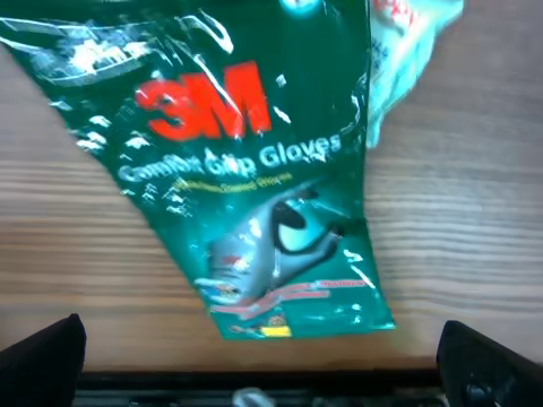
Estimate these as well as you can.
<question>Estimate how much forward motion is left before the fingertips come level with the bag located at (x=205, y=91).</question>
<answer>3.6 in or so.</answer>
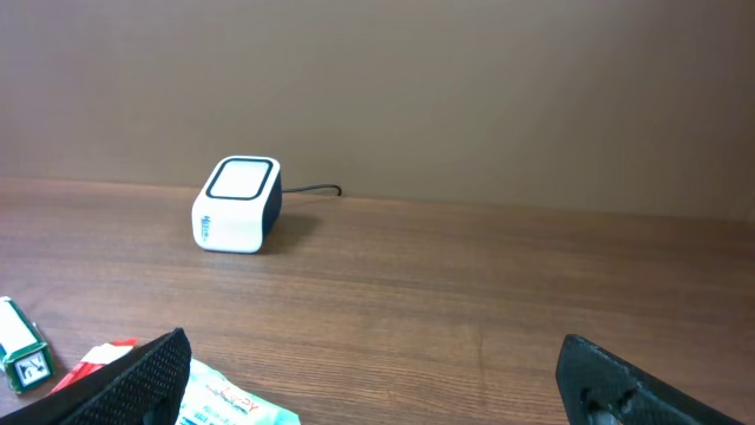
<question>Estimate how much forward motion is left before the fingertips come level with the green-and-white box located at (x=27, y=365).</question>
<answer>5.5 in or so.</answer>
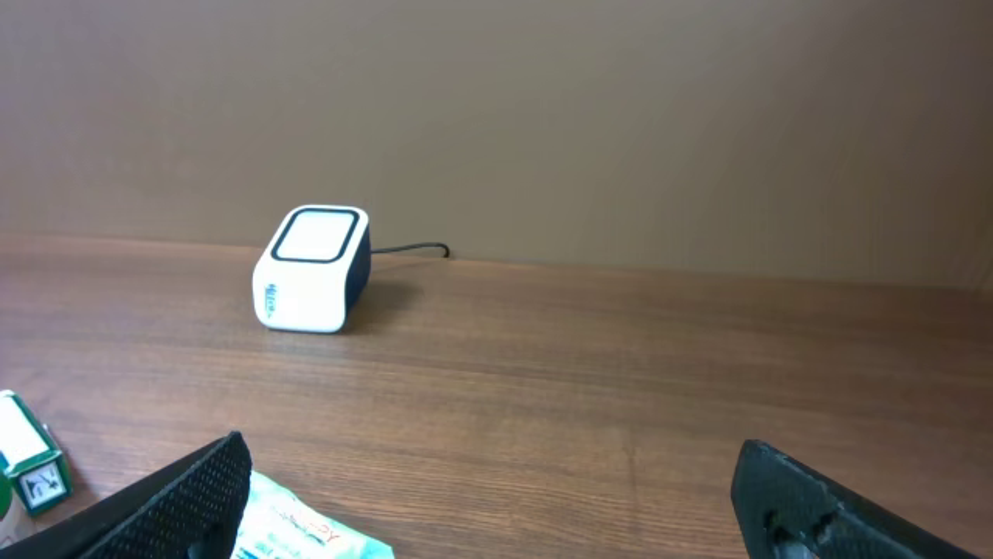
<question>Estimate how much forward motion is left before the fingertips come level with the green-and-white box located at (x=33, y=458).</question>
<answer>5.6 in or so.</answer>
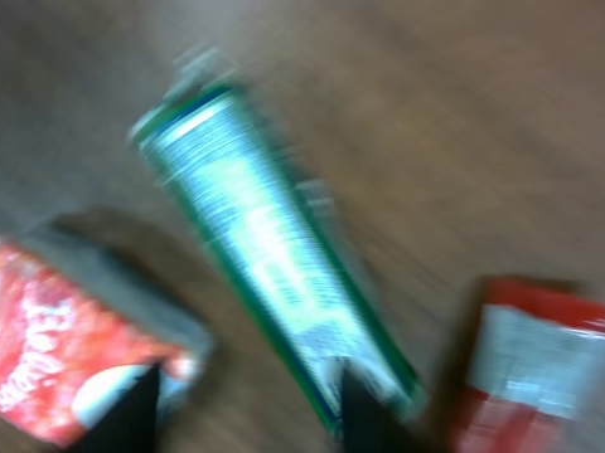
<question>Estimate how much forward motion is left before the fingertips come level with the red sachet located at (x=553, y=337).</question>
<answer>1.0 in or so.</answer>
